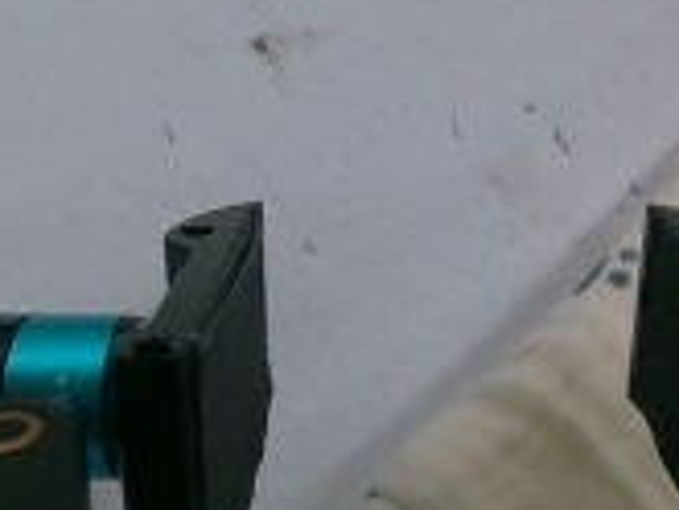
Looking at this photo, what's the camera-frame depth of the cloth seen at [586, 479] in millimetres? 112
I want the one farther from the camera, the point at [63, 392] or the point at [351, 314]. point at [351, 314]
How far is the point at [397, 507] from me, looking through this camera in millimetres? 107
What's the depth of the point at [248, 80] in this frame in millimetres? 165
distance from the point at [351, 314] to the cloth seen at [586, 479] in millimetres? 47
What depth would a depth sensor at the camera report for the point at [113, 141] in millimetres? 153
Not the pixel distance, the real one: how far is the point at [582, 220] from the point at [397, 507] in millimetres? 75
